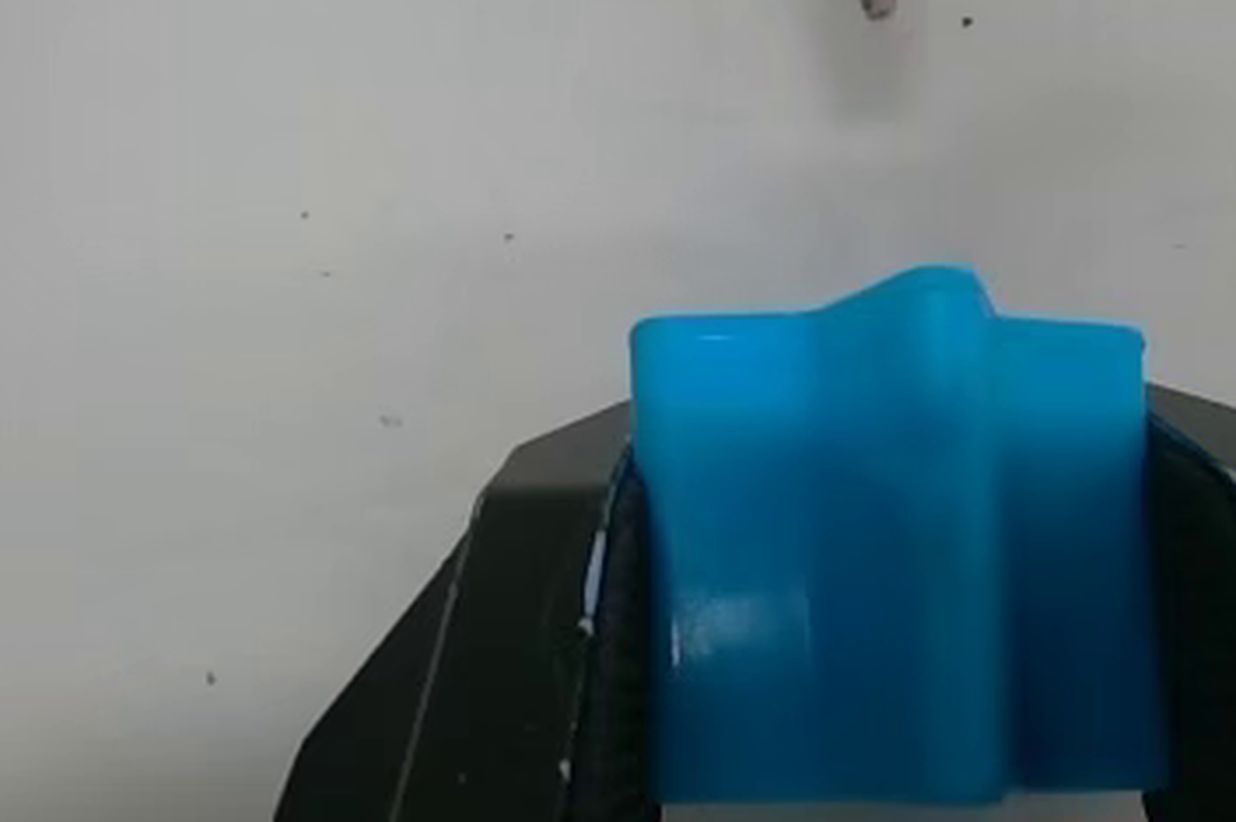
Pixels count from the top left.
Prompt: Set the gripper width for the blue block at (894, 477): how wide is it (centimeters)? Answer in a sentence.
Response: The span of the blue block at (894, 477) from edge to edge is 2.9 centimeters.

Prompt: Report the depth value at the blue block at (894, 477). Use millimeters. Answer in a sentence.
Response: The distance from the camera to the blue block at (894, 477) is 77 millimeters.

